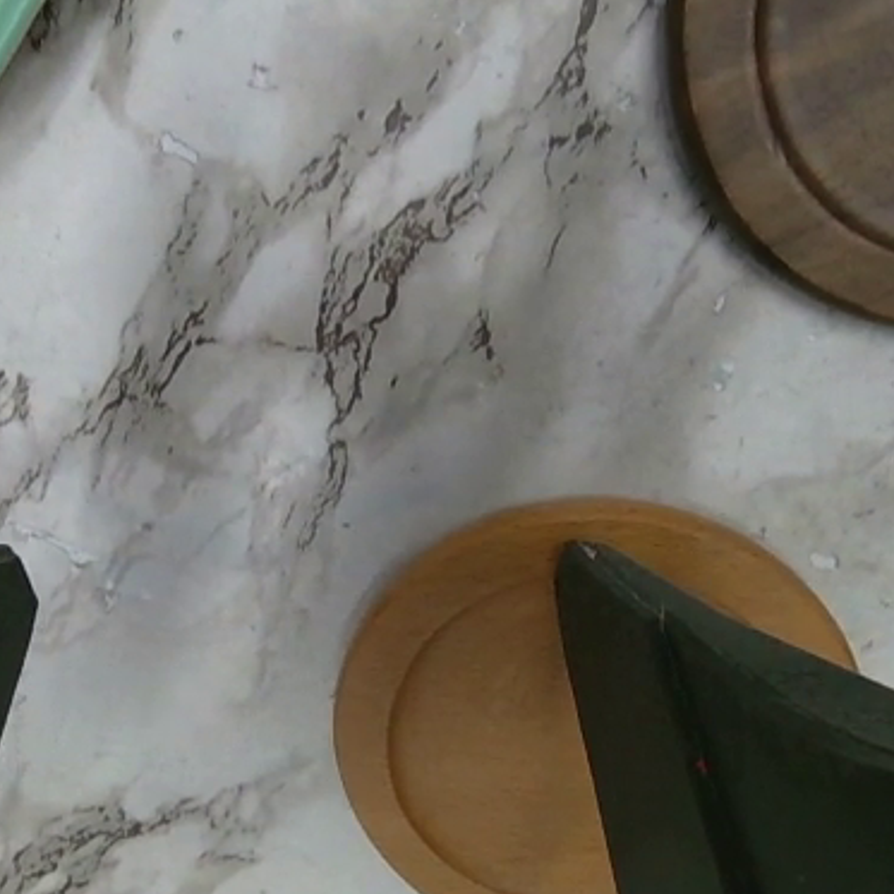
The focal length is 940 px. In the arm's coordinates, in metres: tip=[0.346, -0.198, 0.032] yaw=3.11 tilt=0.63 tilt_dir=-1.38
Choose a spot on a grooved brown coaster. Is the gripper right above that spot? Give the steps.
Grooved brown coaster: pixel (463, 765)
Where the gripper would land: (309, 530)
Gap right in the picture ≈ 0.028 m
Gap up in the picture ≈ -0.043 m
Picture right, in the arm's axes = (cos(yaw), sin(yaw)) = (cos(3.11), sin(3.11)) = (-1.000, 0.032)
Picture up, in the arm's axes = (-sin(yaw), cos(yaw)) = (-0.032, -1.000)
Move = gap right × picture right + gap up × picture up = 0.028 × (-1.000, 0.032) + (-0.043) × (-0.032, -1.000) = (-0.027, 0.044) m
Target = tip + move = (0.346, -0.198) + (-0.027, 0.044) = (0.319, -0.154) m
Distance to move = √((-0.027)² + 0.044²) = 0.052 m
Lined up (within 0.02 m)? 0.052 ≥ 0.02, so no
